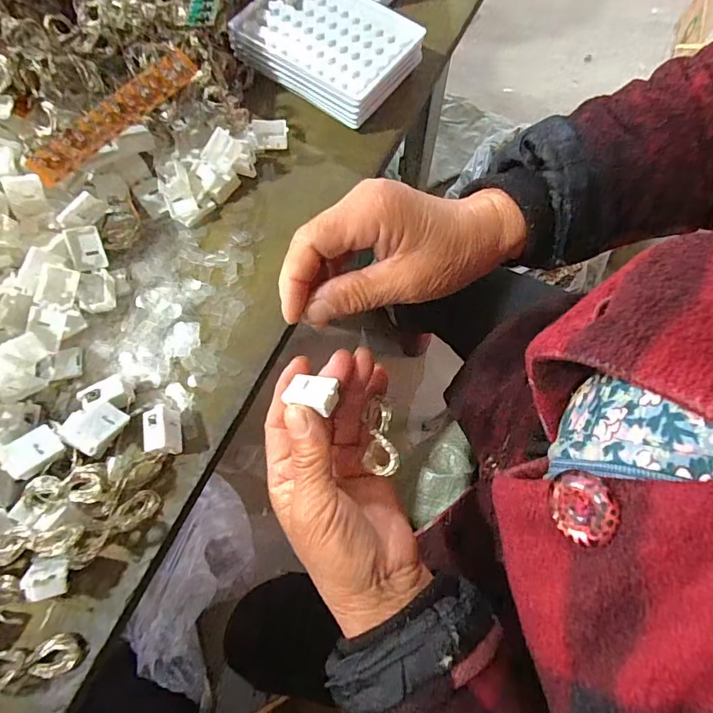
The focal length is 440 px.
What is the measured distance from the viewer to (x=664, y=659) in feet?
0.385

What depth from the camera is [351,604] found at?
0.226 m

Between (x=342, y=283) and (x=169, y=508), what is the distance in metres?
0.169

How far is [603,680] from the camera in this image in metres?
0.137

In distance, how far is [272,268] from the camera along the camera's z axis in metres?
0.315

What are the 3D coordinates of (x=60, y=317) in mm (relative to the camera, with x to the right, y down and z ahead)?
(-189, -26, 293)

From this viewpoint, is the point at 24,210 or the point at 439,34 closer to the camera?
the point at 24,210

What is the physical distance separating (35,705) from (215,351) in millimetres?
206

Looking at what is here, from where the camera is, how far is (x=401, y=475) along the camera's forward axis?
461 mm

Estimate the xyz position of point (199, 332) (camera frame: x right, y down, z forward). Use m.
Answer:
(-0.104, -0.016, 0.299)

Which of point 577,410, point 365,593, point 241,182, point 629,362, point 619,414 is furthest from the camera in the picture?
point 241,182

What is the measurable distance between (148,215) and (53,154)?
0.062 meters

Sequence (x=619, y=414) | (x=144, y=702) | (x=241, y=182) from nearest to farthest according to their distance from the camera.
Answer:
1. (x=619, y=414)
2. (x=241, y=182)
3. (x=144, y=702)

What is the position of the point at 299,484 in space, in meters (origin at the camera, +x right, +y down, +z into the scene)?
(-0.029, 0.065, 0.228)

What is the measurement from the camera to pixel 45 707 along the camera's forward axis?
0.239m

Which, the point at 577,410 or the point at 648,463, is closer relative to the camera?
the point at 648,463

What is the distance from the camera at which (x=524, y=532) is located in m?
0.177

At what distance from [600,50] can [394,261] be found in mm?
1594

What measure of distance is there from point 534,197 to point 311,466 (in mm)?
188

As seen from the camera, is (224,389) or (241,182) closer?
(224,389)

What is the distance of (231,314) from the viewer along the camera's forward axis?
30.5 cm

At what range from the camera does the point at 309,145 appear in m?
0.350

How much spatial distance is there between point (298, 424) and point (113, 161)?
9.33 inches
